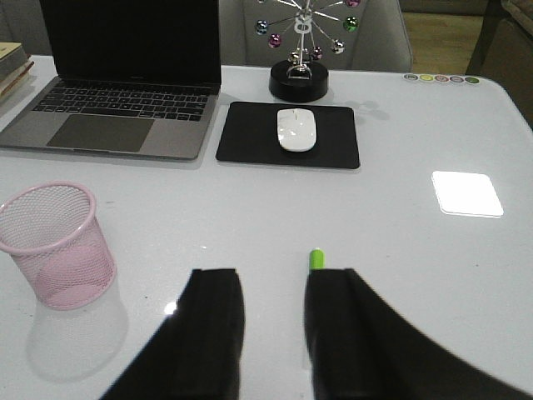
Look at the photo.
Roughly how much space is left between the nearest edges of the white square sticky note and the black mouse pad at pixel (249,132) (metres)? 0.10
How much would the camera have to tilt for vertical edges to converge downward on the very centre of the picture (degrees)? 45
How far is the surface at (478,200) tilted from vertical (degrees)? 89
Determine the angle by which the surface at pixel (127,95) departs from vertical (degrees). 90
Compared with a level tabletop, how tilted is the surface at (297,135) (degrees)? 11
